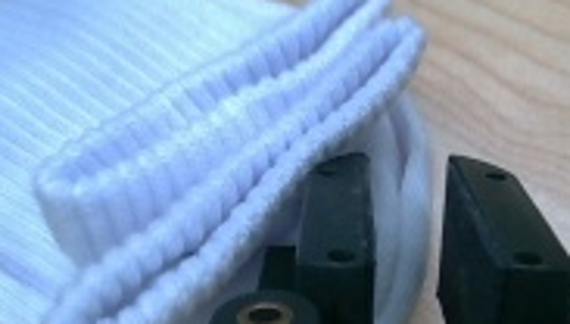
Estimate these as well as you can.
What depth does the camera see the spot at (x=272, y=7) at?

16.5cm.

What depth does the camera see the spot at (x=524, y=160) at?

14.1cm.

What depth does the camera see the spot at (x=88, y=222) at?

9.6cm.

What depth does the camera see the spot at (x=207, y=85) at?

10.8cm.

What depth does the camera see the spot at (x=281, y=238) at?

10.0cm.

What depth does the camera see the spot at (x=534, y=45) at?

15.7cm.

